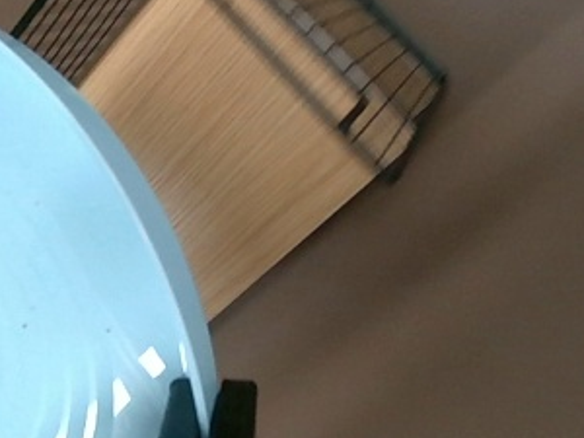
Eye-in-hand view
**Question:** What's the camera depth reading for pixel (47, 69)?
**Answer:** 15.4 centimetres.

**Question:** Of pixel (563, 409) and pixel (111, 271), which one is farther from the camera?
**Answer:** Pixel (563, 409).

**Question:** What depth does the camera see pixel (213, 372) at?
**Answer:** 15.5 centimetres.

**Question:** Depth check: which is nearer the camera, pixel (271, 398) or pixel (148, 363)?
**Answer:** Pixel (148, 363).

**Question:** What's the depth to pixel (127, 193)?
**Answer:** 15.1 centimetres.

